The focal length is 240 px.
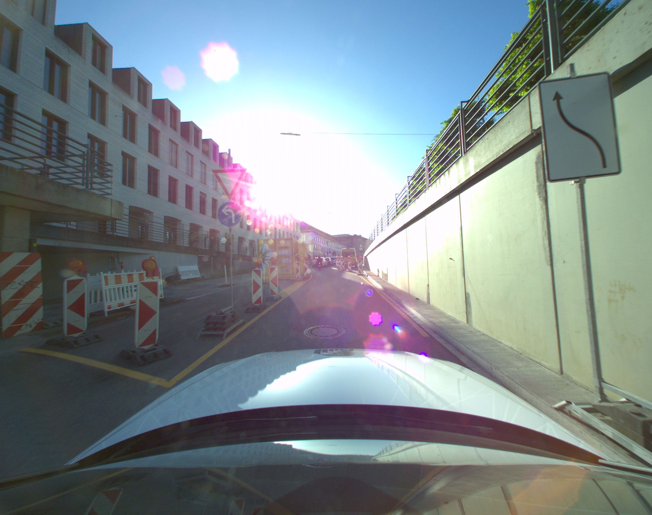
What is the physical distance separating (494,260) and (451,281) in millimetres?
1588

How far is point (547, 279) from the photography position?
2867mm

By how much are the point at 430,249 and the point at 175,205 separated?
25.9 meters

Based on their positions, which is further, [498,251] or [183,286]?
[183,286]

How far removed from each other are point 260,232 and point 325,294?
38508 millimetres

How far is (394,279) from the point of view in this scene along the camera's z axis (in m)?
11.1

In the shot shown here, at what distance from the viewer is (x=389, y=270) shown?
12.2m

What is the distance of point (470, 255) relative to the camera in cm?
463

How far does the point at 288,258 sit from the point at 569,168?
1492 cm

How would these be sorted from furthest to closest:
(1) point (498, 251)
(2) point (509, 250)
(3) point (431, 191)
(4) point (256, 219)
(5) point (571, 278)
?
1. (4) point (256, 219)
2. (3) point (431, 191)
3. (1) point (498, 251)
4. (2) point (509, 250)
5. (5) point (571, 278)

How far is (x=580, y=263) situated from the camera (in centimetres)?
249

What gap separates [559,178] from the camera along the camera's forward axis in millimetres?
2170

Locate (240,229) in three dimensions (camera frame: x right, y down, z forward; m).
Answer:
(-14.00, -4.00, 37.84)

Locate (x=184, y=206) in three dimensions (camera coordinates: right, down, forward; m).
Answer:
(-15.44, -5.18, 25.83)

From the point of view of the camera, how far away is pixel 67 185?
536cm

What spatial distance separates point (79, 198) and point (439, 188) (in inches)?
328

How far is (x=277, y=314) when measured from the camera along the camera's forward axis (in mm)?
6565

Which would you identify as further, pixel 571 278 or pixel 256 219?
pixel 256 219

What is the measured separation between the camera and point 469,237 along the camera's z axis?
4.65 meters

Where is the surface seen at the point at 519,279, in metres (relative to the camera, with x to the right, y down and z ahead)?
(2.59, 0.32, 3.34)

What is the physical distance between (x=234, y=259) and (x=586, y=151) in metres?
25.8

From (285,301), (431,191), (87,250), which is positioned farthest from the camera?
(87,250)
